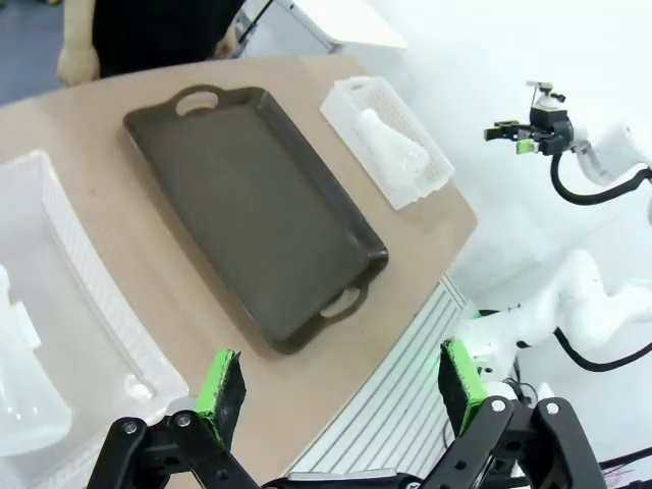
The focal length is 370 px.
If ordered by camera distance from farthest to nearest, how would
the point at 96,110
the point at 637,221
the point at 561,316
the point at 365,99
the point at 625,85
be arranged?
the point at 637,221, the point at 625,85, the point at 365,99, the point at 561,316, the point at 96,110

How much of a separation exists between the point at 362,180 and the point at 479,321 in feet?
1.61

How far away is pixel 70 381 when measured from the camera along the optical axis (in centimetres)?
29.2

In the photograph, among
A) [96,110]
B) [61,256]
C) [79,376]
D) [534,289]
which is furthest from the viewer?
[534,289]

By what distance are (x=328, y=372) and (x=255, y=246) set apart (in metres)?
0.20

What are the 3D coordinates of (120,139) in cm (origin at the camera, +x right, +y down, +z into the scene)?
(-27.9, -15.0, 43.6)

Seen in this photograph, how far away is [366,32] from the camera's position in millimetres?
1154

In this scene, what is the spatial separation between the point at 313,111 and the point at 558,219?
3.946 ft

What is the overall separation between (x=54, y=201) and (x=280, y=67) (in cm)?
57.4

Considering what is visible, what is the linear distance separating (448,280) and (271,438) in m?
0.78

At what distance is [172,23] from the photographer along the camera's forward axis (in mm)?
541

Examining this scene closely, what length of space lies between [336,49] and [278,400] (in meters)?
1.19

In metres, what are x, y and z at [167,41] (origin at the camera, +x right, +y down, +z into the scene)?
(-0.294, -0.388, 0.570)

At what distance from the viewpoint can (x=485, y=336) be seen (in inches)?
33.36

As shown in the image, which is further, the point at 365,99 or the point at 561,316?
the point at 365,99

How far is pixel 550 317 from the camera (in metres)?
0.75

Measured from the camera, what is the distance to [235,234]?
0.49m

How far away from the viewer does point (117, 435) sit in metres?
0.09

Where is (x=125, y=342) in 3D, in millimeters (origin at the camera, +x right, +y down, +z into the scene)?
(-205, 96, 335)

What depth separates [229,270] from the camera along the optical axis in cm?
46.1

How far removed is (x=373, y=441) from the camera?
2.162 ft

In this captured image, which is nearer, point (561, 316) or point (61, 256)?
point (61, 256)

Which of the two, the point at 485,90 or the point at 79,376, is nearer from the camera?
the point at 79,376
